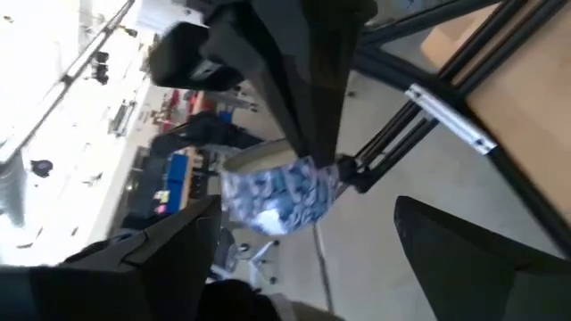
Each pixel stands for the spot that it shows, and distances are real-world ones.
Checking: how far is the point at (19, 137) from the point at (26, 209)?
about 1.5 m
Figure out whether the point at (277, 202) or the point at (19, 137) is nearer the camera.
the point at (277, 202)
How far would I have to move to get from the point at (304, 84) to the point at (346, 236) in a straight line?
about 2.0 m
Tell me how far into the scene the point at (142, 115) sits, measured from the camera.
about 4.4 m
